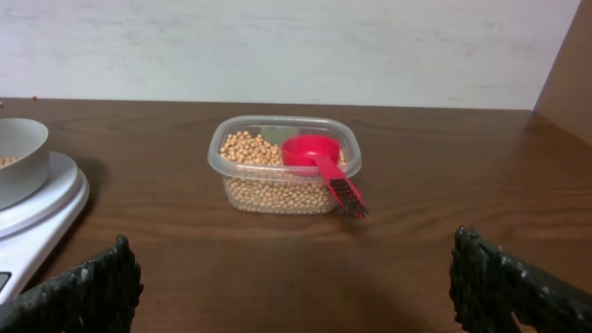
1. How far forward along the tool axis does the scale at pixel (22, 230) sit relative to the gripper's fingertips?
Estimated 15.6 cm.
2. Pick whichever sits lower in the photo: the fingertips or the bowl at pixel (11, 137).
In the photo, the fingertips appear lower than the bowl at pixel (11, 137).
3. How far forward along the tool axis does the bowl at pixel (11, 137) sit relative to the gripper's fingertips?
Estimated 23.6 cm.
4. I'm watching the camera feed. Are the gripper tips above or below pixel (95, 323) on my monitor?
The gripper tips appear above pixel (95, 323) in the image.
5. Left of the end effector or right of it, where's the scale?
Should be left.
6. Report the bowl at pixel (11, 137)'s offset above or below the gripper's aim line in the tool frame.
The gripper should go 5.0 cm down.
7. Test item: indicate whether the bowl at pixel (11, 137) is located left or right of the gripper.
The answer is left.
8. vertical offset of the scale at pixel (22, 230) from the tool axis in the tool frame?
You'd move 10.8 cm down.
